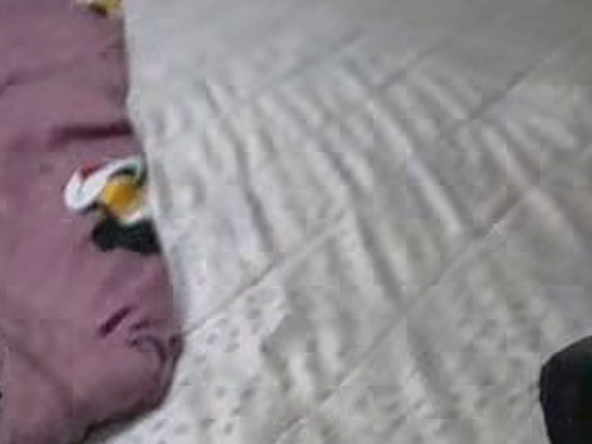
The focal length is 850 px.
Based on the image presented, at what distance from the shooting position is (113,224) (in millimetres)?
563

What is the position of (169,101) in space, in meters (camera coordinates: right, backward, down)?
(-0.117, -0.791, -0.110)

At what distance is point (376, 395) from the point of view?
17.98 inches

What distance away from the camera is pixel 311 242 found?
1.928 feet

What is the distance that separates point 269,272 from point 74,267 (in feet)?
0.417

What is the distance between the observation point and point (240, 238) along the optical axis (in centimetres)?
59.1

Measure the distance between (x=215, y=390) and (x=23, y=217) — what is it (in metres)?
0.203

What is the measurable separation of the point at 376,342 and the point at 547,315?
107mm

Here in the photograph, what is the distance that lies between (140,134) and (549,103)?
0.365 metres

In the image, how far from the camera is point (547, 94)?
81.2cm

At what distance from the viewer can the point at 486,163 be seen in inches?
27.28

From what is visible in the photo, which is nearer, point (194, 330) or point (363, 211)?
point (194, 330)

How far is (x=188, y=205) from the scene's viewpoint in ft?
2.067

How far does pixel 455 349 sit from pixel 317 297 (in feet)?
0.300

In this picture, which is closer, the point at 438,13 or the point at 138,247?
the point at 138,247

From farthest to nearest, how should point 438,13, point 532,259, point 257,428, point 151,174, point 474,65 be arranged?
point 438,13
point 474,65
point 151,174
point 532,259
point 257,428

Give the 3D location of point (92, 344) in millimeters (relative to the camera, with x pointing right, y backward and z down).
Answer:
(-106, -433, 64)

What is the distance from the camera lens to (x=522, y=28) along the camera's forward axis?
3.176ft

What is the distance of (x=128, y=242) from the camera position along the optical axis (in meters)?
0.547

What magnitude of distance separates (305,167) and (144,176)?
0.421 feet

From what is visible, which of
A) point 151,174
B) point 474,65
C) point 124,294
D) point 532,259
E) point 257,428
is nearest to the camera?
point 257,428

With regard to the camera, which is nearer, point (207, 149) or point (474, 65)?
point (207, 149)

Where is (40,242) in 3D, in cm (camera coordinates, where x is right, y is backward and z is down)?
(-16.5, -53.7, 1.3)
